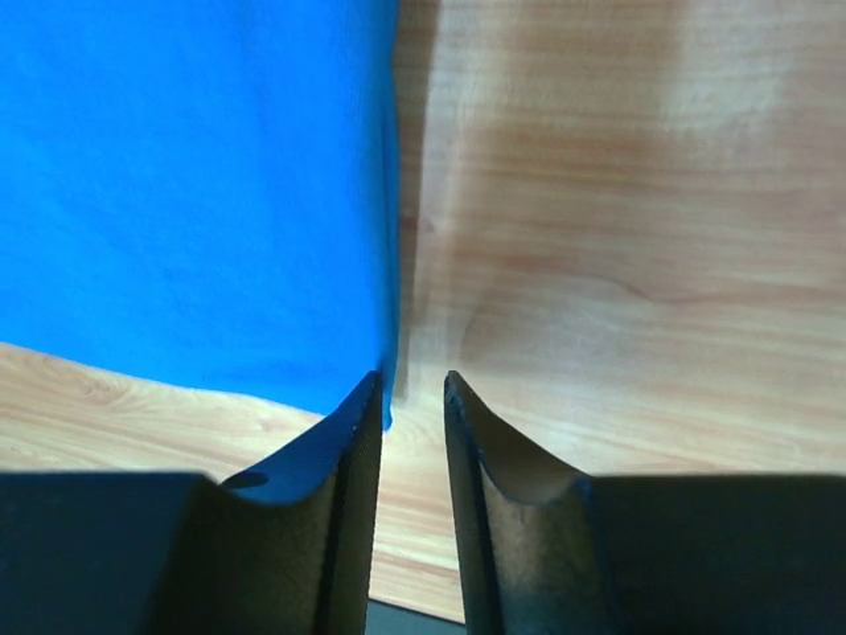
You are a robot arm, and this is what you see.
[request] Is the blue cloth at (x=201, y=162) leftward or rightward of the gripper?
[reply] To center on the blue cloth at (x=201, y=162), the arm must translate left.
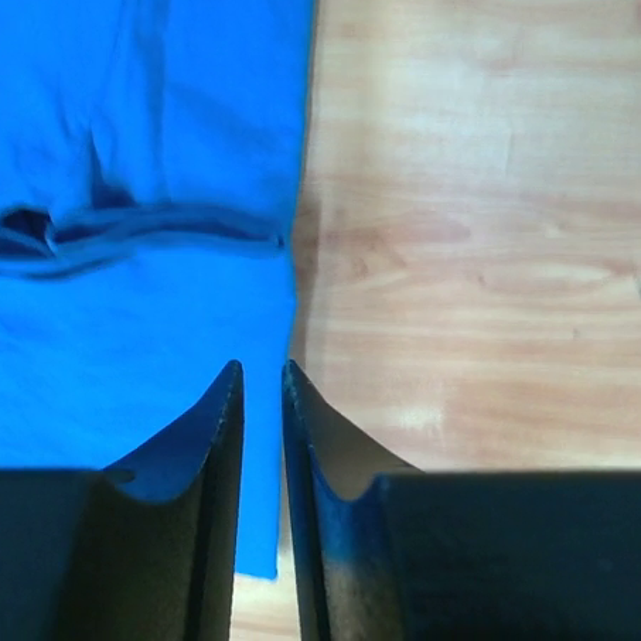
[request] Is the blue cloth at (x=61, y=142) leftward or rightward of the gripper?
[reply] To center on the blue cloth at (x=61, y=142), the arm must translate left.
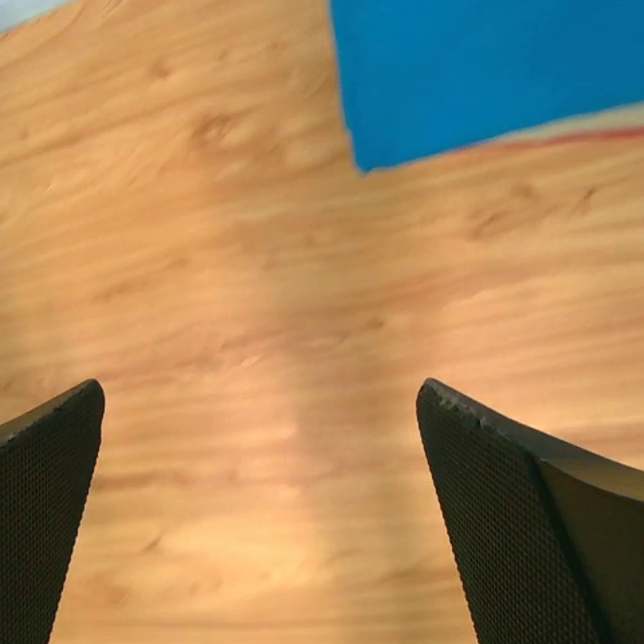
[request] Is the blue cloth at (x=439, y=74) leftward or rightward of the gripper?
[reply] To center on the blue cloth at (x=439, y=74), the arm must translate right.
